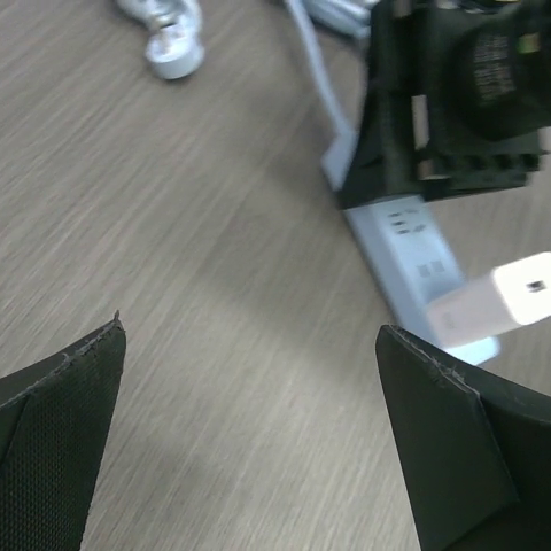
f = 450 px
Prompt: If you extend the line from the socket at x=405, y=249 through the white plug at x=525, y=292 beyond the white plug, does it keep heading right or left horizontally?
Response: right

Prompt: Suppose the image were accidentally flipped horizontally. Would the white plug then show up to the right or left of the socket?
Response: left

